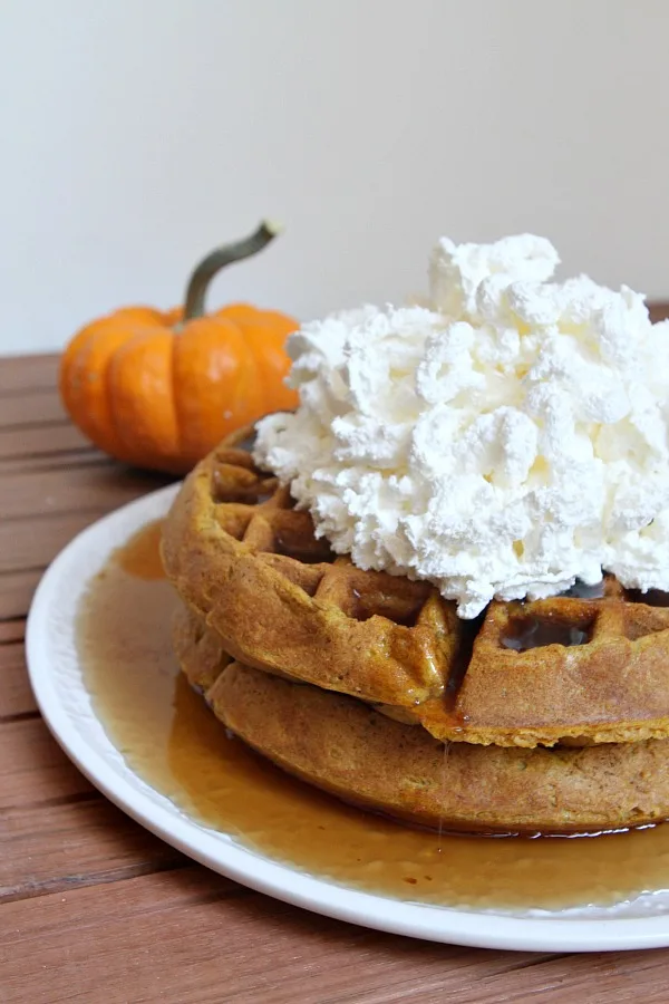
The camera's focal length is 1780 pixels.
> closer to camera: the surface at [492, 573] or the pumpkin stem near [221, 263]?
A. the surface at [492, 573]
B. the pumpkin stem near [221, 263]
A
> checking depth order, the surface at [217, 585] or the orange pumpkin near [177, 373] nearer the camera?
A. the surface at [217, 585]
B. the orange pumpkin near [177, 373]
A
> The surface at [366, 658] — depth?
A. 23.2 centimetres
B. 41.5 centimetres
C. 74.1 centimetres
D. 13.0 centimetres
B
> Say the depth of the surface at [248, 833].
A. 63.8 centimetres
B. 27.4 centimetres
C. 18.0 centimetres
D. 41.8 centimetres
D
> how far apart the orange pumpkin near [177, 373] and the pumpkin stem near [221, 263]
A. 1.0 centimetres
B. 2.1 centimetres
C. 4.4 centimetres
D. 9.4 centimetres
C
